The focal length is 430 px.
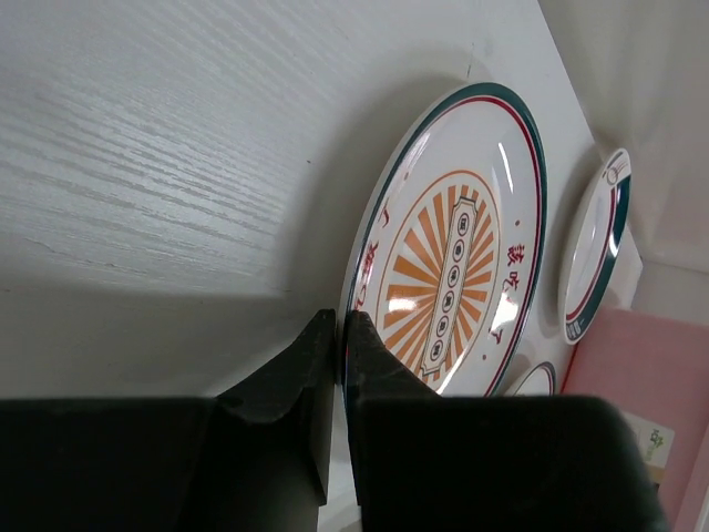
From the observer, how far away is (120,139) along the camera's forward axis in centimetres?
9.3

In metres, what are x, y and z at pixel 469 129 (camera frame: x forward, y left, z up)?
(0.185, -0.048, 0.061)

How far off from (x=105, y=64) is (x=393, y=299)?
12.4cm

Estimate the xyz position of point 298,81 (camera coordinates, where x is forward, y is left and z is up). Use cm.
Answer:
(12.4, 1.7, 5.5)

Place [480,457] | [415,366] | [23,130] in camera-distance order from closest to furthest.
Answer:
[480,457] < [23,130] < [415,366]

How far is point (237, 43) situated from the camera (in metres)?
0.108

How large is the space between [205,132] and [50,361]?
63 mm

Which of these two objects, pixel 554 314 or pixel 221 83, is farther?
pixel 554 314

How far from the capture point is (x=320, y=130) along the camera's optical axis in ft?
0.441

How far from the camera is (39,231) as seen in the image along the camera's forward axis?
0.284 ft

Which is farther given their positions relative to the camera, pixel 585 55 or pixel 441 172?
pixel 585 55

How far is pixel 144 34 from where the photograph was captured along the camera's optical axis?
0.092 meters

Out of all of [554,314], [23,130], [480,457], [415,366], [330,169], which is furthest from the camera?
[554,314]

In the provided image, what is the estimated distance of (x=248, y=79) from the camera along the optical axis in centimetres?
11.2

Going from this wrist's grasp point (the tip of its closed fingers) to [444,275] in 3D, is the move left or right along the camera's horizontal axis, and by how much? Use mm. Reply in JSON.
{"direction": "right", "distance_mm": 47}

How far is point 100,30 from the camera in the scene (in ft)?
0.283

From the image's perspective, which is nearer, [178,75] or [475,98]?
[178,75]

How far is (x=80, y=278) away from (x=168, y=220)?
2.3 centimetres

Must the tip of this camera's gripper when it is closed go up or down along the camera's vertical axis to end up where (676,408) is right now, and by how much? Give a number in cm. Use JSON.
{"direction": "down", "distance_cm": 11.9}

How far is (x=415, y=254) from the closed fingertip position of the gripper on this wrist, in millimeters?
51

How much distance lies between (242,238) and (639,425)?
485mm

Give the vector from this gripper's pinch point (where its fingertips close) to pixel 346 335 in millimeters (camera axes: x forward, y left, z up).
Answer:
(-13, -2, -4)

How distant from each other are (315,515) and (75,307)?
0.068 meters

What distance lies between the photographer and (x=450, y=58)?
0.176m

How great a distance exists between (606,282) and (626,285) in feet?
1.062

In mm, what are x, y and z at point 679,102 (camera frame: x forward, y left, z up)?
(292, -220, 116)

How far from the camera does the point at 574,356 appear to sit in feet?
1.638
